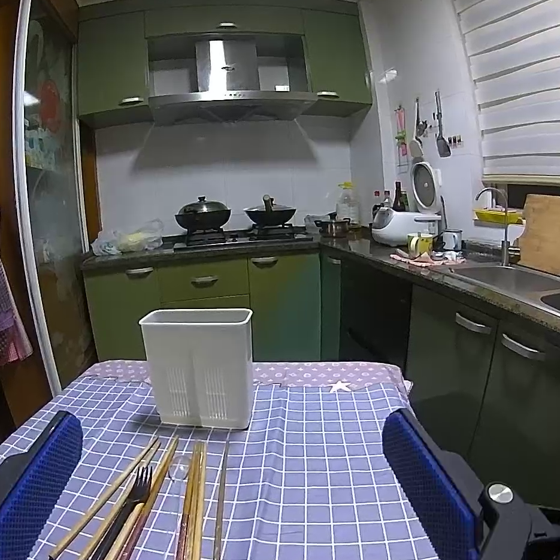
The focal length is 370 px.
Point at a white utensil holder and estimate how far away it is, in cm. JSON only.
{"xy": [197, 368], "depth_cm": 47.7}
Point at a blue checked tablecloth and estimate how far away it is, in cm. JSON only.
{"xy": [321, 517], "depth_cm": 32.5}
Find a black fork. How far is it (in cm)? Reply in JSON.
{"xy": [117, 524], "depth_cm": 33.1}
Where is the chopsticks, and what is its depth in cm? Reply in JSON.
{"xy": [197, 524], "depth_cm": 32.8}
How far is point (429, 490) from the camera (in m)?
0.077
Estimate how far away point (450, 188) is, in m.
1.473
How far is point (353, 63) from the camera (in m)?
1.780
